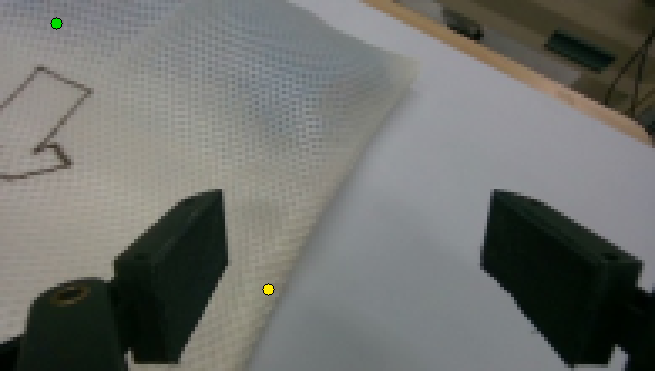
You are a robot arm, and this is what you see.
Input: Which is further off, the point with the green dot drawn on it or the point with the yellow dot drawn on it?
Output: The point with the green dot drawn on it.
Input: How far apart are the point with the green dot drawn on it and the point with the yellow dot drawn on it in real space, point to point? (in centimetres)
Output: 18.4 centimeters.
